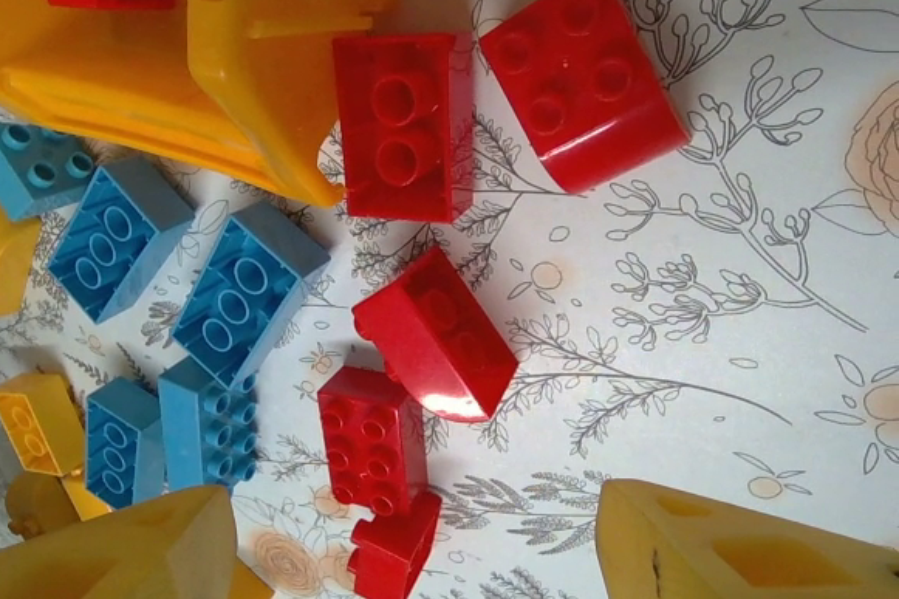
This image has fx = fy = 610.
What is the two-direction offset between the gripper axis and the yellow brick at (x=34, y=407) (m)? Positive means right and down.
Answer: -0.181, +0.107
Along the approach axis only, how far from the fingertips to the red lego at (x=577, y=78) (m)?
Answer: 0.076
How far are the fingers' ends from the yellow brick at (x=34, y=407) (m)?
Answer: 0.269
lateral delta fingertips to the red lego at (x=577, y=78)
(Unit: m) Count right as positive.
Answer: +0.039
